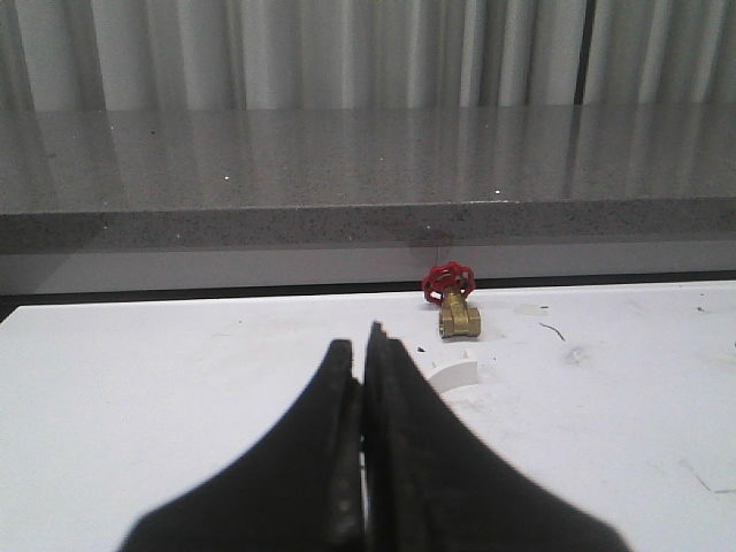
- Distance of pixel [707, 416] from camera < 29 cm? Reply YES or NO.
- NO
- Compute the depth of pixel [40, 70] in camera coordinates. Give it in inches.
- I'd say 41.5 in.
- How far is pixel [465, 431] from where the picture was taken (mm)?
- Maybe 84 mm.
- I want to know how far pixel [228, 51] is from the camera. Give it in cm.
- It's about 112.6 cm away.
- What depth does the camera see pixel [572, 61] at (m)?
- Somewhere near 1.132 m.
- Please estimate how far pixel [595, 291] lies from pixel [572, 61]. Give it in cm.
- That's roughly 71.0 cm.
